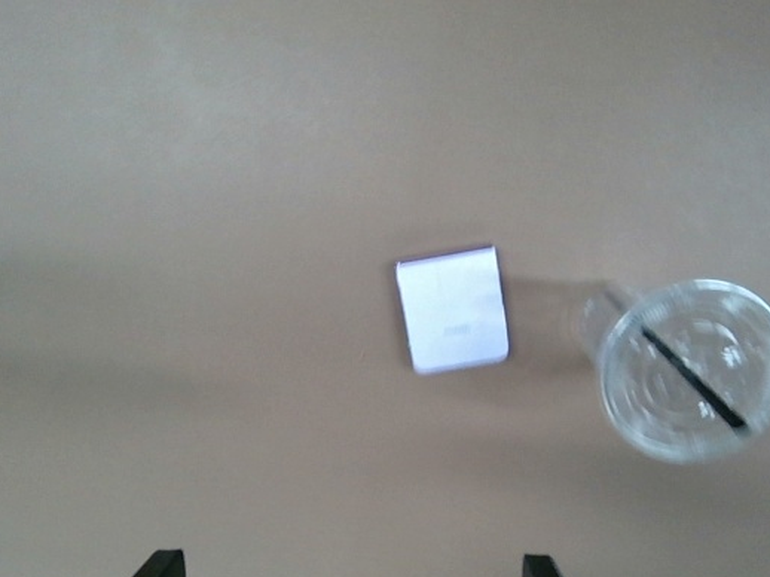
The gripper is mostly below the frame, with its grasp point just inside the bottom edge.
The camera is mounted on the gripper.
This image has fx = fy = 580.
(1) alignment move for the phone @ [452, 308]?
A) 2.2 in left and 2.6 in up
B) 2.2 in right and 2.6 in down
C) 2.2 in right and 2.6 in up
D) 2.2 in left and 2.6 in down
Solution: C
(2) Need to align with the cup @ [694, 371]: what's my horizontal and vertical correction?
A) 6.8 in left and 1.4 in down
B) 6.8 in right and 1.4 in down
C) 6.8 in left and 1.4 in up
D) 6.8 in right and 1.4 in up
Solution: D
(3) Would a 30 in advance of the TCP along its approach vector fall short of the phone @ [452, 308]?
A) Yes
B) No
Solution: B
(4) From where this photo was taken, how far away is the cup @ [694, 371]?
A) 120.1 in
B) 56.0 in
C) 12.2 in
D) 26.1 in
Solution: C
